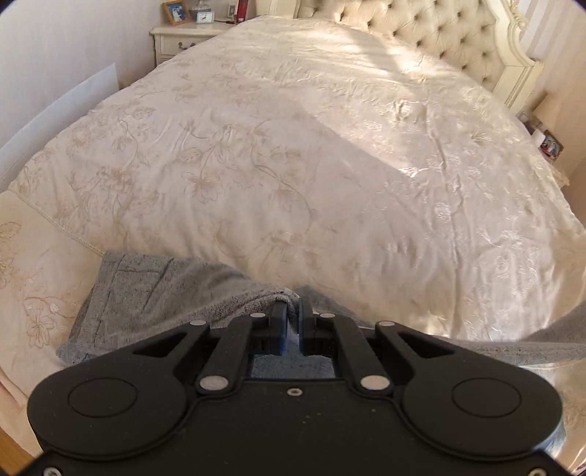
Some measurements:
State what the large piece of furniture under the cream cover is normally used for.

Sleeping or resting

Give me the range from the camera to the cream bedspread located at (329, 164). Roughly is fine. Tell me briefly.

That's 501 mm.

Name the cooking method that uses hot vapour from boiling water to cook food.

Steaming

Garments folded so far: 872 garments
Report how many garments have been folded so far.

872 garments

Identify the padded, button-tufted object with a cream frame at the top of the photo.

It is the headboard of a bed.

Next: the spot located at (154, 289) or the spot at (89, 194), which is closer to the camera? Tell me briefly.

That would be the spot located at (154, 289).

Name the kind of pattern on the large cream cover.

Floral pattern

